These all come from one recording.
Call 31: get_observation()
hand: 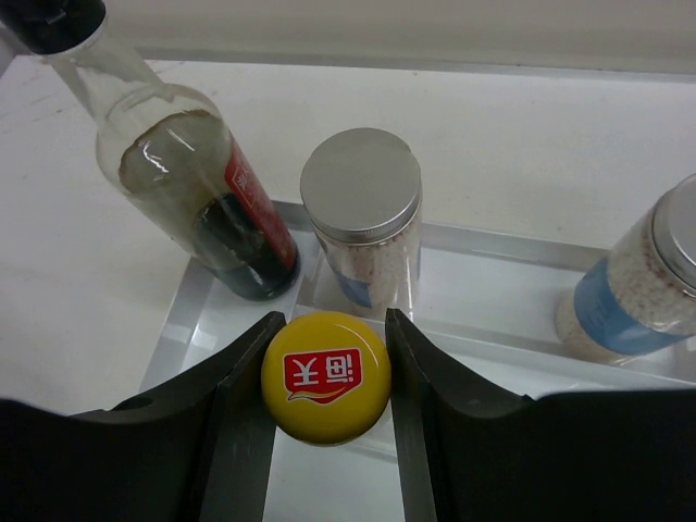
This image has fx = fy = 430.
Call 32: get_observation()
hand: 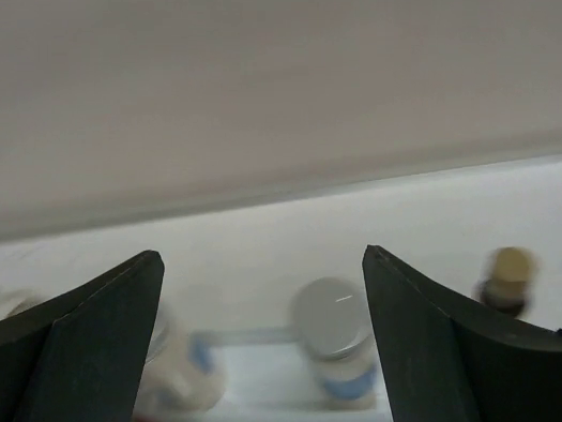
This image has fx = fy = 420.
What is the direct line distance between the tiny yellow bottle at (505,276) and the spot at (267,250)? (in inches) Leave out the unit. 11.7
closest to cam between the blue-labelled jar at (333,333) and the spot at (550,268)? blue-labelled jar at (333,333)
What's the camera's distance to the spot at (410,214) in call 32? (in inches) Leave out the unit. 20.1
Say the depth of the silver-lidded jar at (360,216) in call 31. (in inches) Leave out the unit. 7.6
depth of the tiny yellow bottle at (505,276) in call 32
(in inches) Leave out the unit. 11.3
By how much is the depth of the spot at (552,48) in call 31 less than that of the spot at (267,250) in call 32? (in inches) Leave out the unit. 4.5
